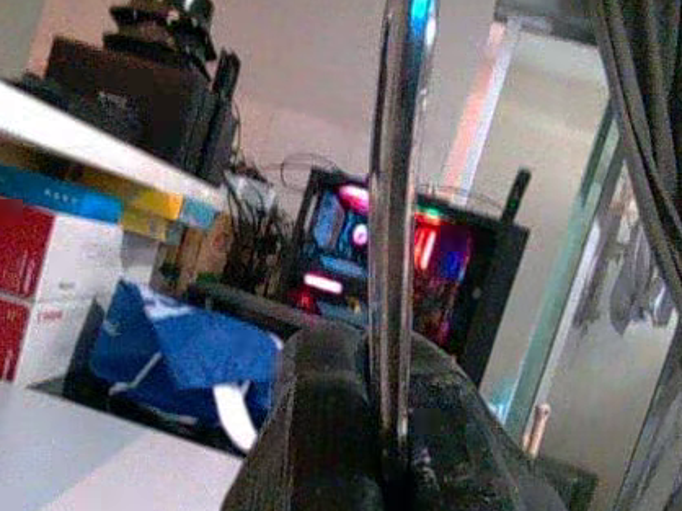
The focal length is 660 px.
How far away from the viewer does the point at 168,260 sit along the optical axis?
120.1 cm

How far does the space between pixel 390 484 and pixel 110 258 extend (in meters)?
0.930

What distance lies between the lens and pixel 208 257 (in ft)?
4.069

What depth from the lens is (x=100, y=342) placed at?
2.836 ft

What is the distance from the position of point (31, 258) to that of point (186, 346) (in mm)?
213

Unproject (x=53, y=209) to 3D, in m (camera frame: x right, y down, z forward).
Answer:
(-0.358, -0.056, 0.810)

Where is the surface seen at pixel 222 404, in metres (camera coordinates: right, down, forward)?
(-0.149, 0.188, 0.816)

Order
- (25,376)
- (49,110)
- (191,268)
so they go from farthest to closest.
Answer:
(191,268)
(25,376)
(49,110)

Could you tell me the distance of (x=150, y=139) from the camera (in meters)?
1.023

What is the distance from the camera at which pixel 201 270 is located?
1.229m

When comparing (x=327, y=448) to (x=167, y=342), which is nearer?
(x=327, y=448)

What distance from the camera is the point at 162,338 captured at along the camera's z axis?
82.5 cm

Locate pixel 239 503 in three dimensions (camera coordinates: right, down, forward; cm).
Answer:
(-1.0, 2.3, 6.1)

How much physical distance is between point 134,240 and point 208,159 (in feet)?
0.762

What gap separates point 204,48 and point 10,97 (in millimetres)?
579

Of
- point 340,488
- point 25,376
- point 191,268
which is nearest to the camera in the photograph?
point 340,488

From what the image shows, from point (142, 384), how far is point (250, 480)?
831 millimetres

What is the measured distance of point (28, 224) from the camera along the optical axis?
75.8 cm

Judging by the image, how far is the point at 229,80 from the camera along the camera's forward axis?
4.027ft

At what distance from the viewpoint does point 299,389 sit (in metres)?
0.070

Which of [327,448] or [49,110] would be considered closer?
[327,448]

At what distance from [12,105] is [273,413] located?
0.596m
